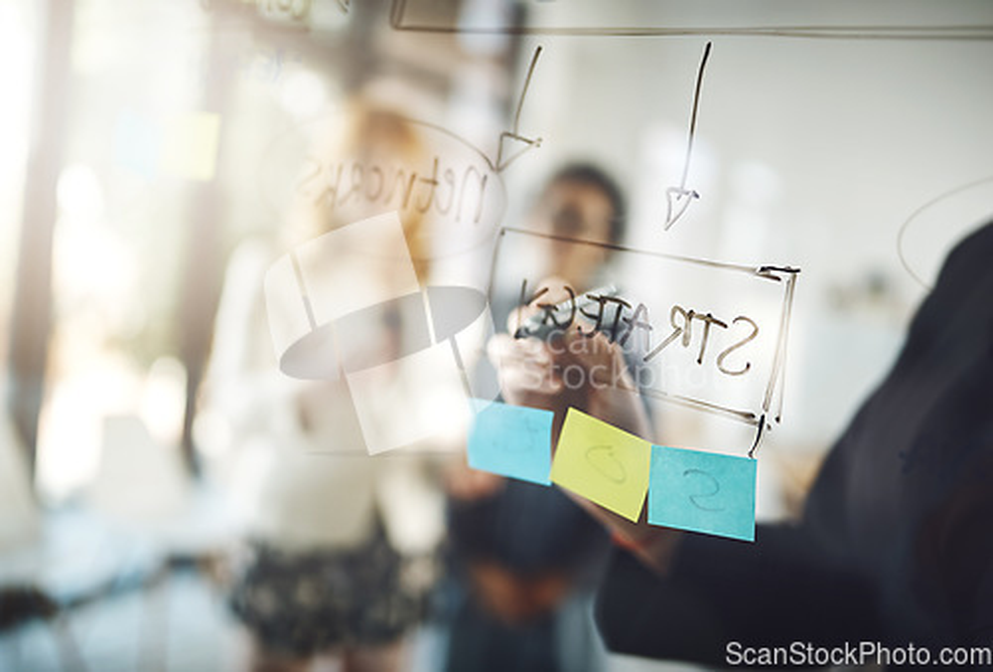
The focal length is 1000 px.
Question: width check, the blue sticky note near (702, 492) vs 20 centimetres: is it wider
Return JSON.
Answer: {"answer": false}

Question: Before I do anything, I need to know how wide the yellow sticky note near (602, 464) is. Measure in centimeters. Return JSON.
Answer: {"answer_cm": 8}

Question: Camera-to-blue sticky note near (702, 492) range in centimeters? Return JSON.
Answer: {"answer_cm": 73}

